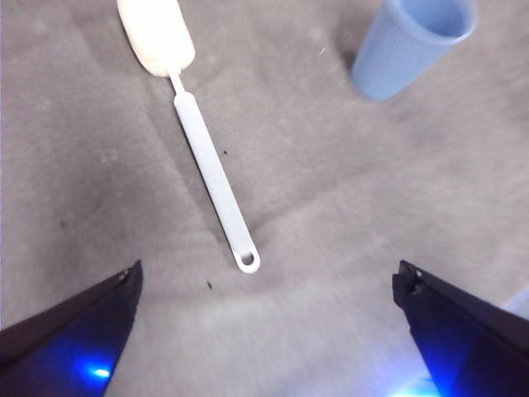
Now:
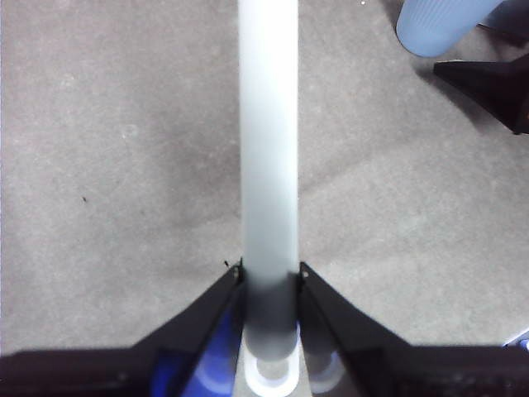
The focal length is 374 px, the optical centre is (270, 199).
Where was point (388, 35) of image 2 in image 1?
[345, 80]
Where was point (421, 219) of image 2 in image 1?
[382, 239]
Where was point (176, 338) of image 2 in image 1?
on the gripper
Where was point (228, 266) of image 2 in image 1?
[211, 287]
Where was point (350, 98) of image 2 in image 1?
[316, 132]
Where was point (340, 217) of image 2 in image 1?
[313, 239]
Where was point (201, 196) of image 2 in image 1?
[183, 219]
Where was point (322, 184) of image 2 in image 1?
[296, 208]
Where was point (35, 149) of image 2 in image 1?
[7, 171]
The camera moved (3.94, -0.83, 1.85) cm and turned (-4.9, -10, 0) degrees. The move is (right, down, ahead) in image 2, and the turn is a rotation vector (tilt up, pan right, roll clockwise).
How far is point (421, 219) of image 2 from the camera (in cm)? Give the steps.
Match in image 1: (382, 239)
Lens distortion: small
Corrected for the turn = (382, 239) rotated by (4.9, 10, 0) degrees = (457, 208)
Disparity in x = 457 - 421 = 36 px
Pixels from centre = 457 - 270 = 187 px
Depth = (focal length * move right - pixels from centre * move ahead) / disparity = (374 * 3.94 - 187 * 1.85) / 36 = (1473.56 - 345.95) / 36 = 1127.61 / 36 = 31.3 cm
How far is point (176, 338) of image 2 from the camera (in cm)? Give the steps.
Match in image 1: it moves with the camera, so can't triangulate
Depth by eye ~ 8.2 cm
